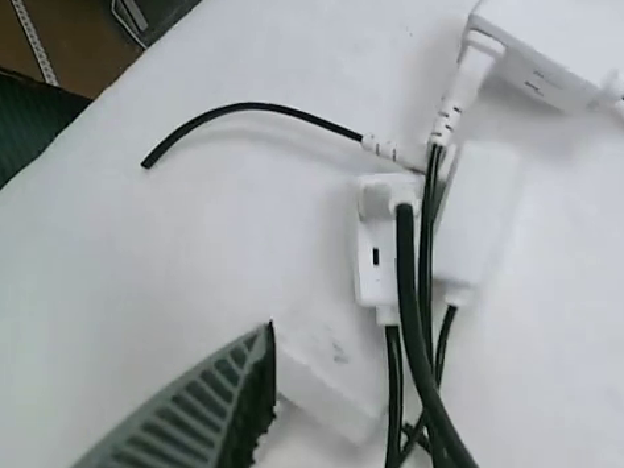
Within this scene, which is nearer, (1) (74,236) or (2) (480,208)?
(2) (480,208)

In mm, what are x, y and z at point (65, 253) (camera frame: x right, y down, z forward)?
(-119, 10, 288)

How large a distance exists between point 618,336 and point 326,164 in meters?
0.123

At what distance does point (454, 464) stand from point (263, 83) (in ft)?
0.559

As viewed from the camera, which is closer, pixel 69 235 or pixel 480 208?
pixel 480 208

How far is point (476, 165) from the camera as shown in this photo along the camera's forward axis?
0.685ft

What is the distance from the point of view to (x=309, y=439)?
0.786ft

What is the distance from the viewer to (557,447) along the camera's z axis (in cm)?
21.2

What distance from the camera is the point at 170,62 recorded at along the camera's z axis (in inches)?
11.16

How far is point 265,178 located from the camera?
251 mm

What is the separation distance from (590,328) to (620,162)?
5.8 centimetres

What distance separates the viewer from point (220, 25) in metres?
0.274

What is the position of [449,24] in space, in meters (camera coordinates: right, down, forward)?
(0.054, -0.083, 0.238)

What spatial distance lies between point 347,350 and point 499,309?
0.193ft

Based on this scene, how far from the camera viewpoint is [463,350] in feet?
0.729

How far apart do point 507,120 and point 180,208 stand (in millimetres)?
141

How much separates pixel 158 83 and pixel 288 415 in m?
0.164

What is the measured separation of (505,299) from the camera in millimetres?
218

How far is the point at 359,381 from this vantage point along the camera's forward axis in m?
0.228

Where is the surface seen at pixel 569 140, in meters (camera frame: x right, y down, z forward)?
(0.090, -0.033, 0.212)
